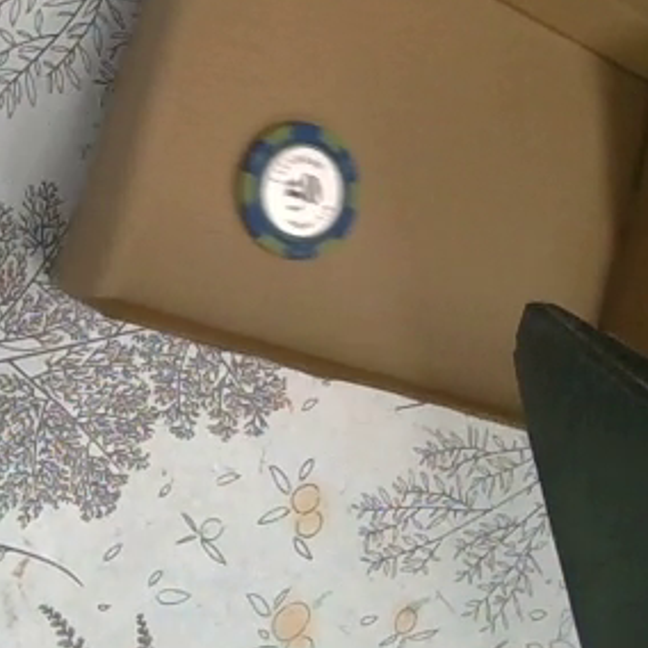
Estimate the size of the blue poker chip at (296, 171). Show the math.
Real size ≈ 3.9 cm
Endpoints: (296, 122), (296, 258)
Size in pixels = 258 − 122 = 136 px
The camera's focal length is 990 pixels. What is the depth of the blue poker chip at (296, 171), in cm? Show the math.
Depth = focal length × real size ÷ size in pixels = 990 × 3.9 ÷ 136 = 28.4 cm
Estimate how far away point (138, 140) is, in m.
0.244
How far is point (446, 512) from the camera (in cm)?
32.0
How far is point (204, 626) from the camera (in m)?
0.280
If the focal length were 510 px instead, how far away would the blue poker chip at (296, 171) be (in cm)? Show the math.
Depth = focal length × real size ÷ size in pixels = 510 × 3.9 ÷ 136 = 14.6 cm
